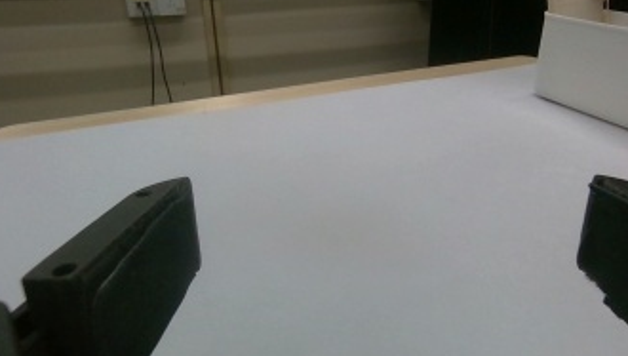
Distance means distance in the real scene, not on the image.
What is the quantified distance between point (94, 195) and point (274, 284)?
0.514ft

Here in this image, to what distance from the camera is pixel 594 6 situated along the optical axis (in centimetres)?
45.6

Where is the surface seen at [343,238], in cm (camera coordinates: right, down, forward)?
(1.9, 3.7, 25.5)

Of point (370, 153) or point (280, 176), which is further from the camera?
point (370, 153)

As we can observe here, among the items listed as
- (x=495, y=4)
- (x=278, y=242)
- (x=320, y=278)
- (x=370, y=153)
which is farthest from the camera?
(x=495, y=4)

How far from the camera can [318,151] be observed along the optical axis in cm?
35.2

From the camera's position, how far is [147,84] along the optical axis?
139.6 centimetres

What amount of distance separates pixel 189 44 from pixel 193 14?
0.099 m

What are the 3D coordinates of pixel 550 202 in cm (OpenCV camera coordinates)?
(17.1, 1.8, 28.5)

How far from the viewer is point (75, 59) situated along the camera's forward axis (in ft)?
4.187

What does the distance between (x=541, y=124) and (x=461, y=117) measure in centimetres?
8.1

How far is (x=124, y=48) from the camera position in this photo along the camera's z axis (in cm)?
131.5

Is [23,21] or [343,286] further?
[23,21]

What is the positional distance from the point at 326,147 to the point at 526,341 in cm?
21.9

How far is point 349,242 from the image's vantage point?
0.825ft

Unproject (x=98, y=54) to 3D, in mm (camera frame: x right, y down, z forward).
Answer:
(-651, -376, 1292)

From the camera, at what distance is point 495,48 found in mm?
1412

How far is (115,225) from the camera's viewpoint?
71 millimetres

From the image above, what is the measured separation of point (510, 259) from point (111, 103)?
140.7cm

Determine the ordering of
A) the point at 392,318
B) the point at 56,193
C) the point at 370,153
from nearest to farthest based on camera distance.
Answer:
the point at 392,318 < the point at 56,193 < the point at 370,153

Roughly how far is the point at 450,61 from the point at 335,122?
1217mm

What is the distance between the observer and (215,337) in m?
0.196

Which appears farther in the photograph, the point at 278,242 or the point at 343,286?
the point at 278,242
